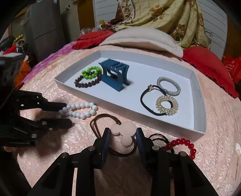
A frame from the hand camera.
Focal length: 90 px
sensor-to-point at (190, 124) distance:
129 mm.
camera range to the point at (114, 45):
411 mm.
the point at (49, 80) to the point at (66, 148) straight line:
274 mm.
the point at (111, 29) camera depth:
706 mm.
the point at (110, 163) ↔ the point at (160, 48) distance:
425 mm.
distance camera to the point at (66, 148):
114 mm.
the point at (160, 48) distance to camera:
315 mm.
range to the point at (49, 80):
252 mm.
